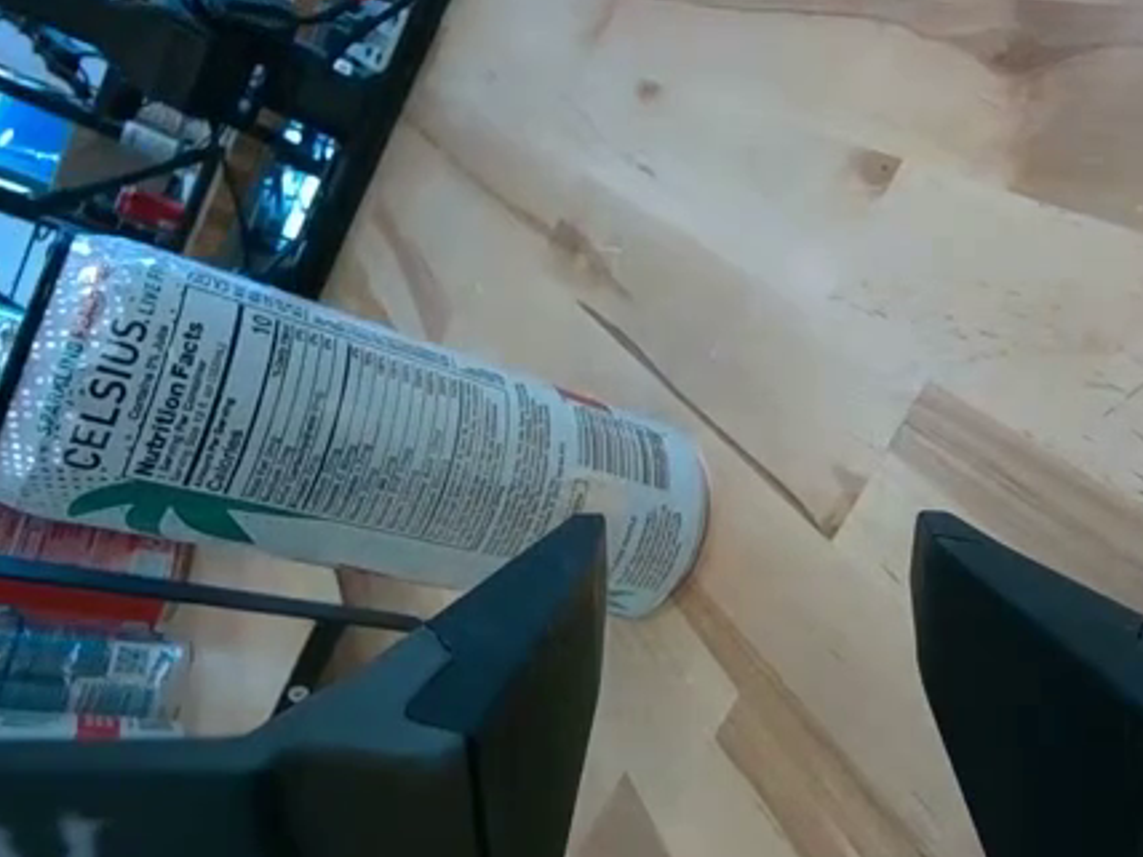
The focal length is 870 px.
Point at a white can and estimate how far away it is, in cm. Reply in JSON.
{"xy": [236, 417], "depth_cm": 16.6}
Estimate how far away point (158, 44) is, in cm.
54.9
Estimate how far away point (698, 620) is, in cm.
23.7
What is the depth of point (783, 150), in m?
0.264
